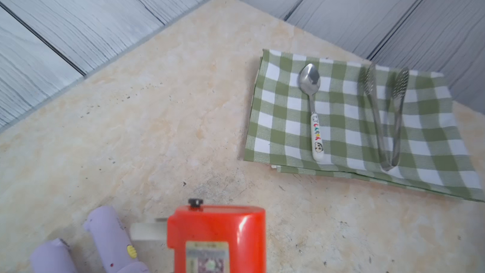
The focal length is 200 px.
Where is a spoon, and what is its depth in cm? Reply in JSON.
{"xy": [308, 79], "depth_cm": 32.1}
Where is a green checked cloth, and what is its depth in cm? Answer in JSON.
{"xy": [436, 168], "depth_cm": 26.7}
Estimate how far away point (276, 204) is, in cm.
26.4
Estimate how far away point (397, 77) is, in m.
0.308
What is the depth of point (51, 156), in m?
0.314
